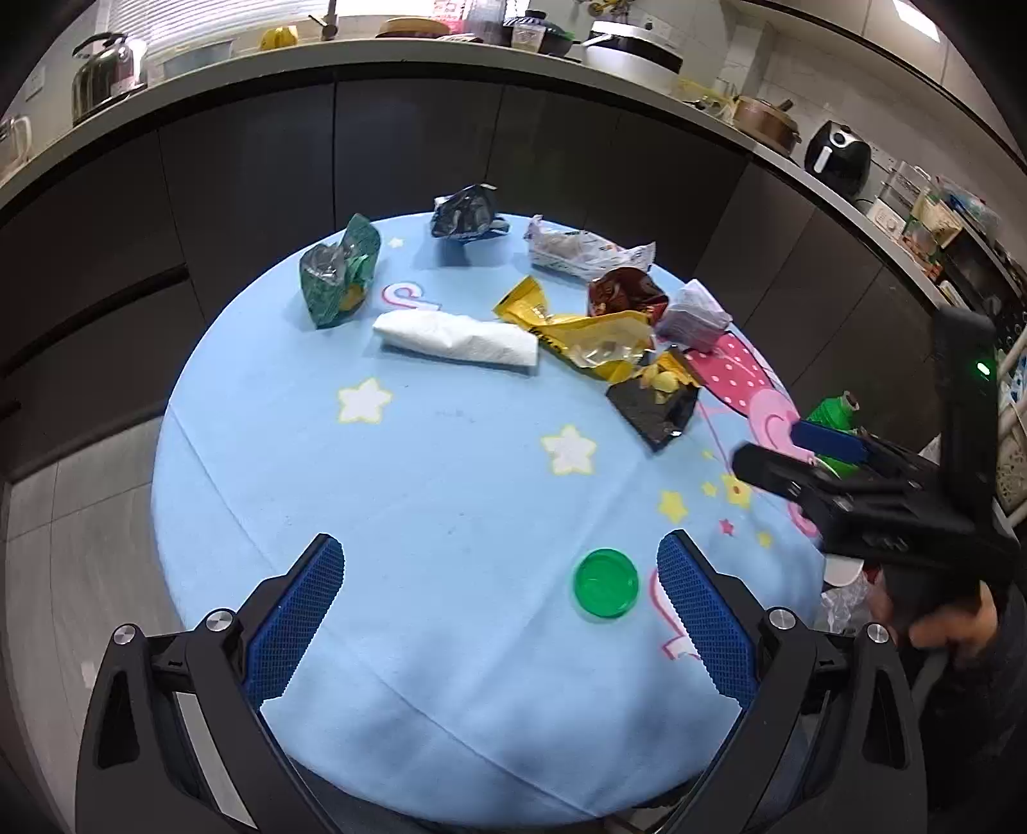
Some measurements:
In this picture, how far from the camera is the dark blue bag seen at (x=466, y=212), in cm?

The depth is 31.8 cm.

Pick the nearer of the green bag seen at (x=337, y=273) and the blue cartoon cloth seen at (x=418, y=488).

The blue cartoon cloth, I think.

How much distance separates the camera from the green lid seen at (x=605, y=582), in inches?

I'd say 7.8 in.

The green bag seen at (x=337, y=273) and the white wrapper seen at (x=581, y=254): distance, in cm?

About 23.1 cm, straight-line.

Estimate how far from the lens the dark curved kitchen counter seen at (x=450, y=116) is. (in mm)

Its depth is about 598 mm.

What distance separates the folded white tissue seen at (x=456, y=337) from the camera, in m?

Looks like 0.273 m.

